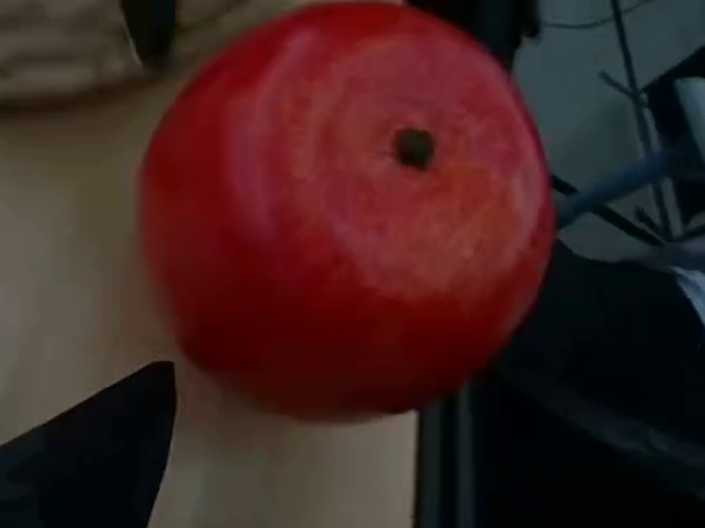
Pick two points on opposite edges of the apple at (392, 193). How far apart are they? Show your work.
Actual size ≈ 7.1 cm
Edge pixels: (160, 287), (537, 136)
Size in the image = sqrt((537 - 160)^2 + (287 - 136)^2) = 406 px
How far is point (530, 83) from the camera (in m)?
2.072
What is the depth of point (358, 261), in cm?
7.9
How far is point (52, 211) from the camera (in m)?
0.137
